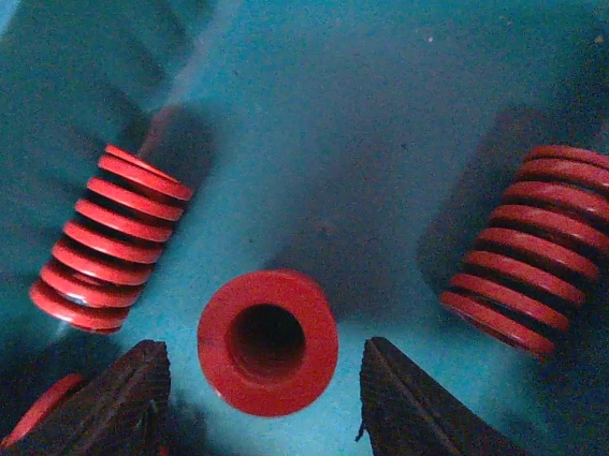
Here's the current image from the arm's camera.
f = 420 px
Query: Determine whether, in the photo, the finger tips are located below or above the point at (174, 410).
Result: Above.
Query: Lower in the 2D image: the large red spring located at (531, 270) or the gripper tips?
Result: The gripper tips.
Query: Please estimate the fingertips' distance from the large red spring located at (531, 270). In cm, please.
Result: 6.9 cm.
